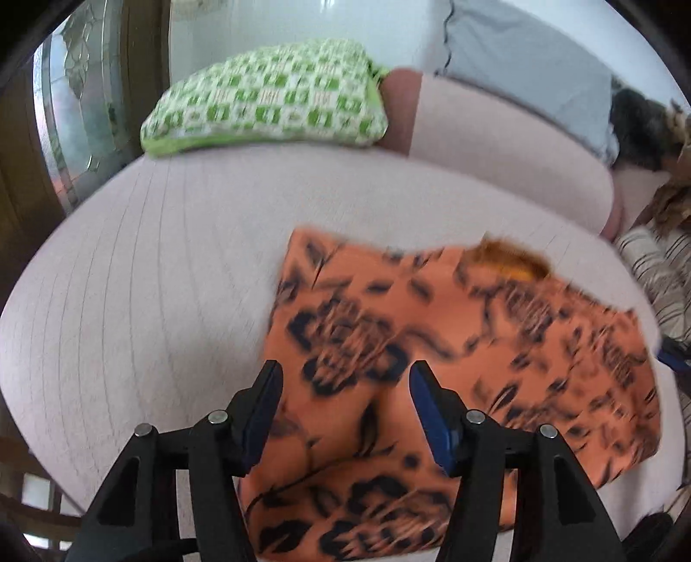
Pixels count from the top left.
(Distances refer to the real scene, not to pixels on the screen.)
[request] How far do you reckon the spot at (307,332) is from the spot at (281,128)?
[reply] About 44 centimeters.
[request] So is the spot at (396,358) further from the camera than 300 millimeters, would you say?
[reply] no
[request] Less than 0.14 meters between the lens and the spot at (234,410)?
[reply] yes
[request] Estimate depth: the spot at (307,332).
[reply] 17 centimeters from the camera.
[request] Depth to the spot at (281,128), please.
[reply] Maybe 43 centimeters.
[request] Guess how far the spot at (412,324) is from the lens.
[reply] I'd say 19 centimeters.
